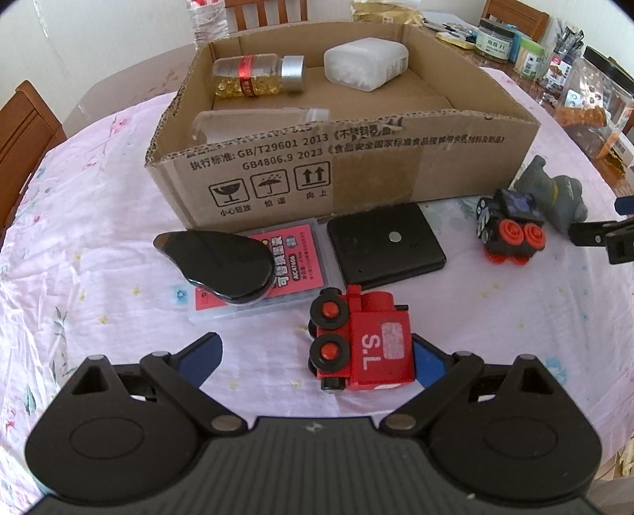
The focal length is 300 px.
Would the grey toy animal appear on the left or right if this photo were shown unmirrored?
Right
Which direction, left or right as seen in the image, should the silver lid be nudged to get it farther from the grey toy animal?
Left
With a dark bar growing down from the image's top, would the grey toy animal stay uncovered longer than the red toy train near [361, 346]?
No
